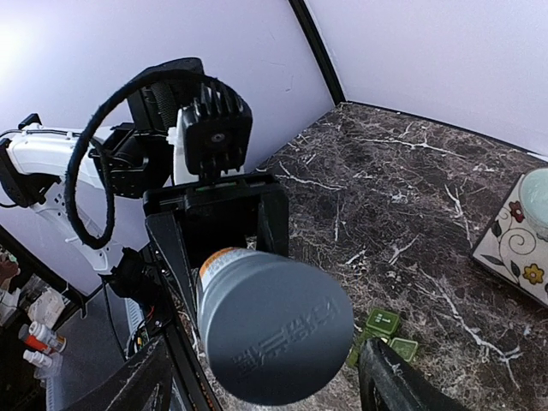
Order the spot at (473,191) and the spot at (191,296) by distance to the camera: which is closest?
the spot at (191,296)
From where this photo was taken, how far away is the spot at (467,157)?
0.479 metres
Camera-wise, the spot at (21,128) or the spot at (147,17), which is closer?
the spot at (21,128)
